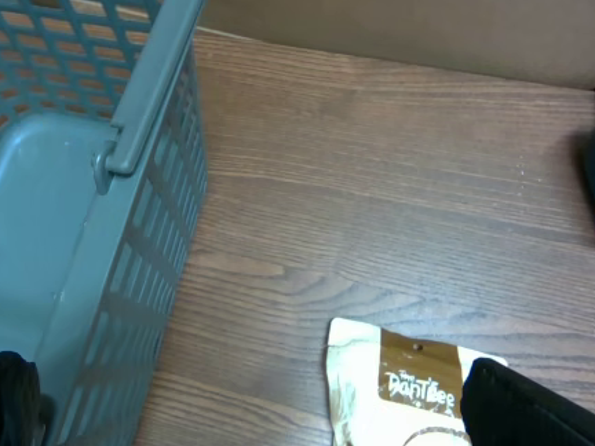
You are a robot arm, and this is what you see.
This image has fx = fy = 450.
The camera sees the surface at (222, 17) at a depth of 19.5 inches.
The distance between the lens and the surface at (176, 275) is 14.9 inches.
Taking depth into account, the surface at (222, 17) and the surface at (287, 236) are 10.3 inches apart.
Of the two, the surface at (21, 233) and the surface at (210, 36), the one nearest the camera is the surface at (21, 233).
